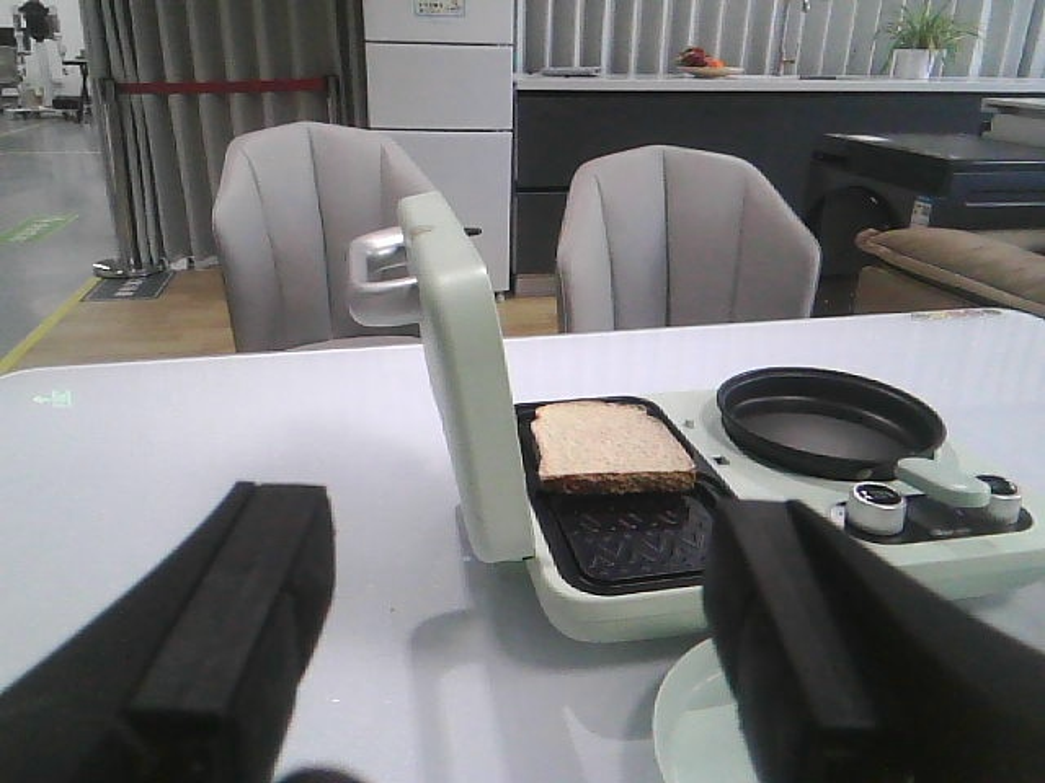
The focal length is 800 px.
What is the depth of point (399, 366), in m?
0.89
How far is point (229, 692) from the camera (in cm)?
7.3
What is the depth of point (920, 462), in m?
0.52
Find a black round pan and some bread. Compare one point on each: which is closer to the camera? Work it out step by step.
Black round pan: at (807, 420), depth ≈ 65.5 cm
Bread: at (596, 447), depth ≈ 56.0 cm
Compare the depths: 56.0 < 65.5
Answer: bread
